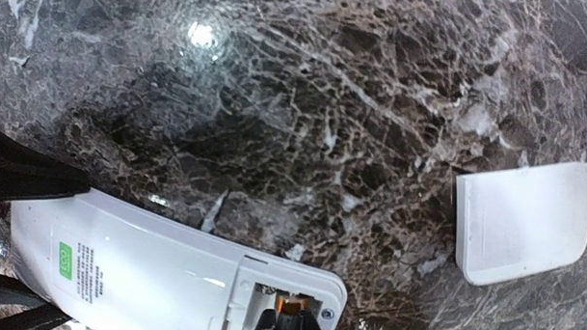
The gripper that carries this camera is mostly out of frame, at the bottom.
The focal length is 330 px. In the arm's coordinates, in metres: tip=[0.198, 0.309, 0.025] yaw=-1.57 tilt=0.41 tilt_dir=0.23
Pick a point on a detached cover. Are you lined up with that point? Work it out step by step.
Detached cover: pixel (524, 216)
Going straight down, the gripper lands at: (287, 322)
Offset right in the picture ≈ 0.082 m
Offset up in the picture ≈ 0.030 m
Picture right, in the arm's axes = (cos(yaw), sin(yaw)) = (cos(-1.57), sin(-1.57)) = (0.001, -1.000)
Picture up, in the arm's axes = (-sin(yaw), cos(yaw)) = (1.000, 0.001)
Move = offset right × picture right + offset up × picture up = 0.082 × (0.001, -1.000) + 0.030 × (1.000, 0.001) = (0.030, -0.082) m
Goal = tip + move = (0.198, 0.309) + (0.030, -0.082) = (0.228, 0.227) m
Distance to move = √(0.030² + (-0.082)²) = 0.087 m
Lined up (within 0.02 m)? 0.087 ≥ 0.02, so no
